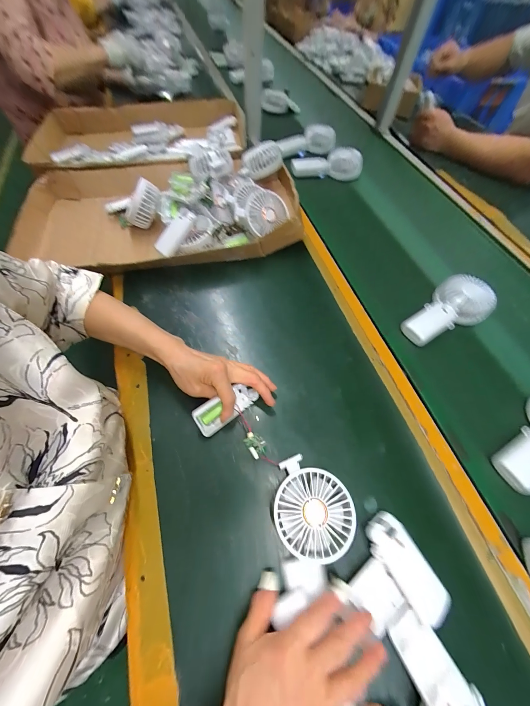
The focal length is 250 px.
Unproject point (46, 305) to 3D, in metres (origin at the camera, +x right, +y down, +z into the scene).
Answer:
(-0.258, -0.056, 0.297)

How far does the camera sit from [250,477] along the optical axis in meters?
0.323

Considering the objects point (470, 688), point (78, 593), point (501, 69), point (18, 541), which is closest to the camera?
point (18, 541)

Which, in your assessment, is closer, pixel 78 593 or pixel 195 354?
pixel 78 593

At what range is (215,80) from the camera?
41.63 inches

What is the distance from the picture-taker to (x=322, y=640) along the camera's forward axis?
0.228 meters

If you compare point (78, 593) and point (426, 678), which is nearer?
point (78, 593)

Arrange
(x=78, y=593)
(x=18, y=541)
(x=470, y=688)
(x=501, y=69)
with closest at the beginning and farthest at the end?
(x=18, y=541), (x=78, y=593), (x=470, y=688), (x=501, y=69)

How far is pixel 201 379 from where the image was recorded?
1.022 feet

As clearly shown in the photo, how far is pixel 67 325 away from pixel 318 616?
0.440m

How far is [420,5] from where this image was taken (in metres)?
0.639

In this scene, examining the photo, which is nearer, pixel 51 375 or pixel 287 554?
pixel 51 375

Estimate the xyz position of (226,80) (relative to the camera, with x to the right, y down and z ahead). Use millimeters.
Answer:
(-162, -1155, 1064)

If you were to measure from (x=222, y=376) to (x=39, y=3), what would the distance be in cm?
121.2

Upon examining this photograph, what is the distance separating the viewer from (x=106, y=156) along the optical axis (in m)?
0.652

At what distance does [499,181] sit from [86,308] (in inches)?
48.49

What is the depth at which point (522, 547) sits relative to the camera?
0.299 meters

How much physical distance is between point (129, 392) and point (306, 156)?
0.804m

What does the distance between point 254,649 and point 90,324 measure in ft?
1.292

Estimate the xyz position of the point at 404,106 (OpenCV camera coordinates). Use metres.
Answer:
(0.475, -0.840, 0.856)

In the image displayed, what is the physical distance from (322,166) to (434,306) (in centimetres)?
50.8

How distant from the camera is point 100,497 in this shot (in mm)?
221

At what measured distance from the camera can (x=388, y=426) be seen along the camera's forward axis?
35.2 cm
